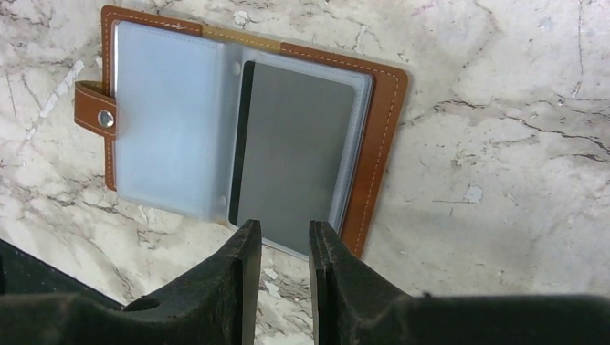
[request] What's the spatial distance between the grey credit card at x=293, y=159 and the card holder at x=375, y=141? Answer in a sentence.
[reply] The distance is about 3.9 centimeters.
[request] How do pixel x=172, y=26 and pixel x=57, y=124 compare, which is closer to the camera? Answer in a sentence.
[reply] Pixel x=172, y=26 is nearer the lens.
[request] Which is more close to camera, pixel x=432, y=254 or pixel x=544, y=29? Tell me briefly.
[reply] Going with pixel x=544, y=29.
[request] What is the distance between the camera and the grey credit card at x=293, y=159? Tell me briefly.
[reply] Estimated at 18.2 centimeters.
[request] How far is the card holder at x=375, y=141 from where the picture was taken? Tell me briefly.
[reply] 16.7 centimeters or so.
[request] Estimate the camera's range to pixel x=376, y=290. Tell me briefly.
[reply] About 8.1 centimeters.
